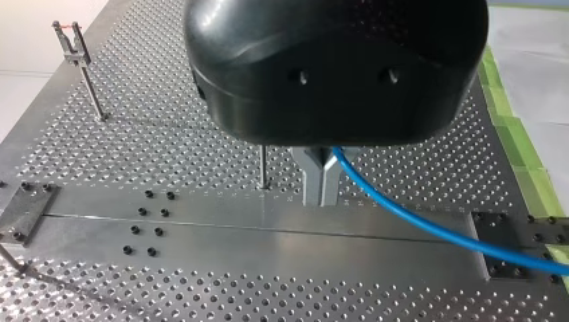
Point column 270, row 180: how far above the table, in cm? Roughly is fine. Measured up from the table, point column 270, row 180 is at 0 cm.
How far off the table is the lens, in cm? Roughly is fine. The camera is 45 cm above the table.
